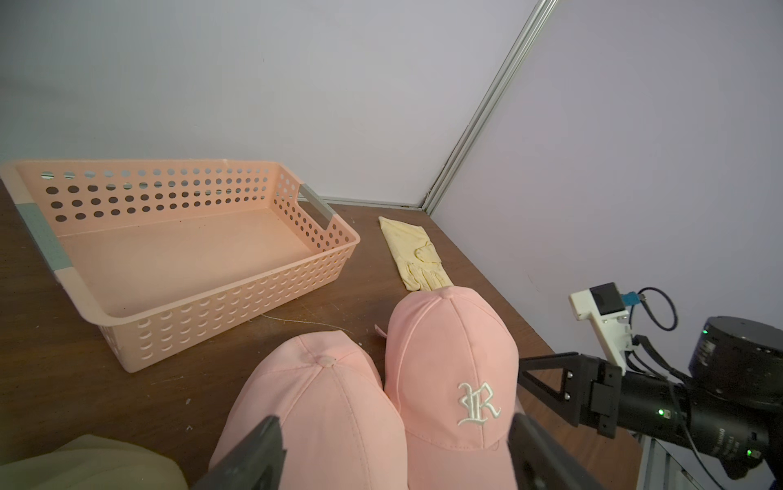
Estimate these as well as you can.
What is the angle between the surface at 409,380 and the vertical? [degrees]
27
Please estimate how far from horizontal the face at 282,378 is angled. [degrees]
38
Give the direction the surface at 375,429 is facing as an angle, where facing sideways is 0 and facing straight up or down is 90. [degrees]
69
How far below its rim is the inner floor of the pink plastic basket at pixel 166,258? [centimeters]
8.0
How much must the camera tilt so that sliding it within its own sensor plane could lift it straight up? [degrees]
29
